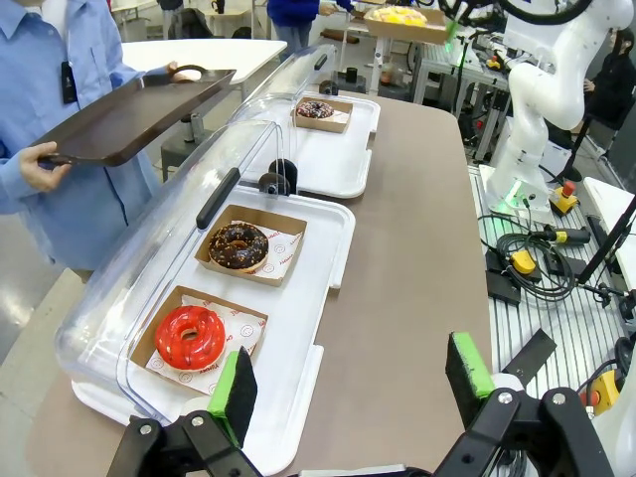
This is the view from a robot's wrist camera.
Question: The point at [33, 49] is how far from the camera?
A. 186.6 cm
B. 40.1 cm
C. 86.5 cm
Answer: B.

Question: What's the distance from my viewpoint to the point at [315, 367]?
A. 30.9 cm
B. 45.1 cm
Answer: B.

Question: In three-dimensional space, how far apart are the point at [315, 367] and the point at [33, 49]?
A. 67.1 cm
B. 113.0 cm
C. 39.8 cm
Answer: A.

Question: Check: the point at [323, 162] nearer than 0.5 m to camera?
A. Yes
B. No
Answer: B.

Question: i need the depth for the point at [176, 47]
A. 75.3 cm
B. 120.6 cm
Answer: B.

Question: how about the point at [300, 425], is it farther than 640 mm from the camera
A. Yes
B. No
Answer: B.

